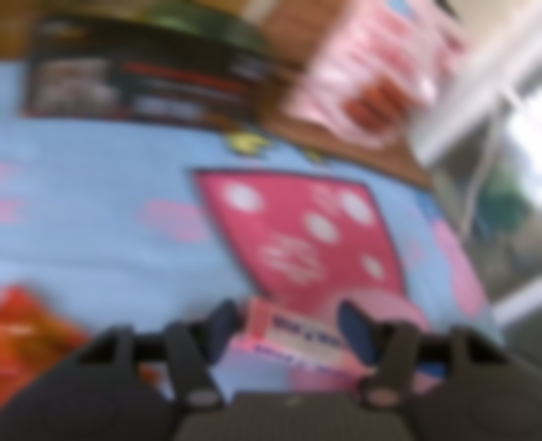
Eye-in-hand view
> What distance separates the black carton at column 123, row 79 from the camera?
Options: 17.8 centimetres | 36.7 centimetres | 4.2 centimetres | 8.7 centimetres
17.8 centimetres
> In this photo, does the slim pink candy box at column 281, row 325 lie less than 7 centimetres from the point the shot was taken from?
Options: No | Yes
No
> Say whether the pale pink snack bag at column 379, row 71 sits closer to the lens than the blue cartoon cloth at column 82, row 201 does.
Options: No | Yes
No
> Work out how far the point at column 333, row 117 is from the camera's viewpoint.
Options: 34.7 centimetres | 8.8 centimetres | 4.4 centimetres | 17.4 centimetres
34.7 centimetres
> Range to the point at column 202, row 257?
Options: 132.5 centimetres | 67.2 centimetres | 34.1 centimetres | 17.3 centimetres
17.3 centimetres
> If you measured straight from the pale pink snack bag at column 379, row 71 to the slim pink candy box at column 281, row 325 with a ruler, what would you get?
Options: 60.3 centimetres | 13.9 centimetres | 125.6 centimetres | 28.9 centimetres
28.9 centimetres
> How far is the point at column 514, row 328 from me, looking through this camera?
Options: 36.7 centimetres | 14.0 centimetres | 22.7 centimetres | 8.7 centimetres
36.7 centimetres
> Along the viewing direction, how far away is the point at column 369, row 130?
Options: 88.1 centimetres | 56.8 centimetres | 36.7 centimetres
36.7 centimetres
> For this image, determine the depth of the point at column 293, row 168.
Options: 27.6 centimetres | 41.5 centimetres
27.6 centimetres
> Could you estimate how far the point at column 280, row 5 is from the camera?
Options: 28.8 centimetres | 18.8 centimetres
28.8 centimetres
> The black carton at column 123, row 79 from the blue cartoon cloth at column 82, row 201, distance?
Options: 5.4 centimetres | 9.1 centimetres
9.1 centimetres
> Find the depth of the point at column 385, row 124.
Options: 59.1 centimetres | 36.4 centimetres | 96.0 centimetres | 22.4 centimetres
36.4 centimetres
